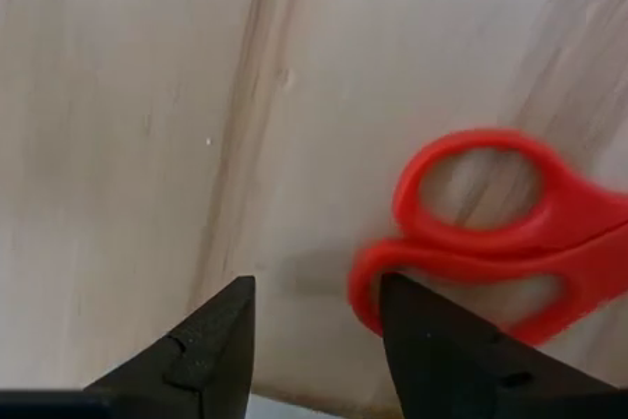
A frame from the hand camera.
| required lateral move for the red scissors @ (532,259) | right |
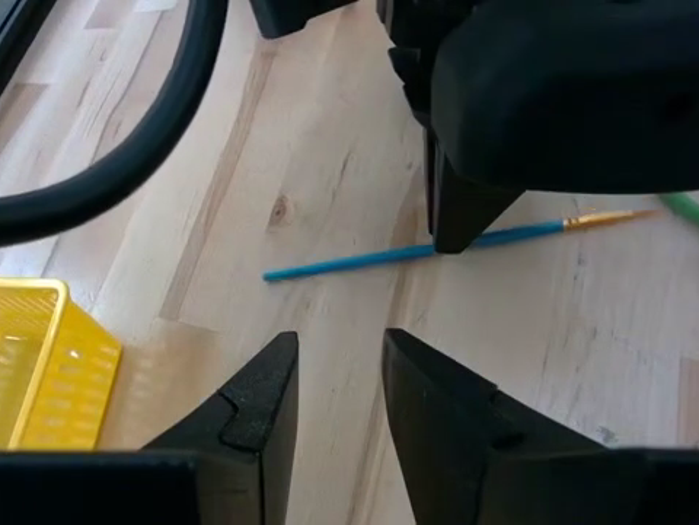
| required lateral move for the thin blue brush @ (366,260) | right |
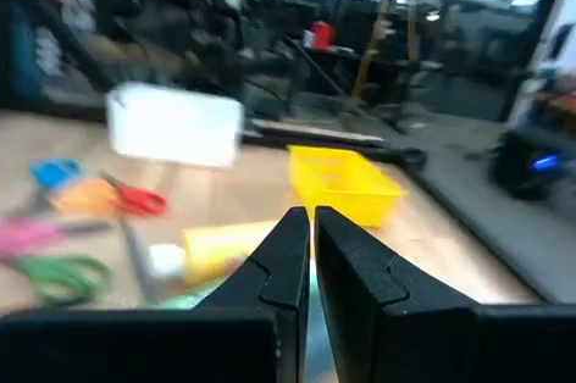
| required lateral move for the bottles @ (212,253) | left |
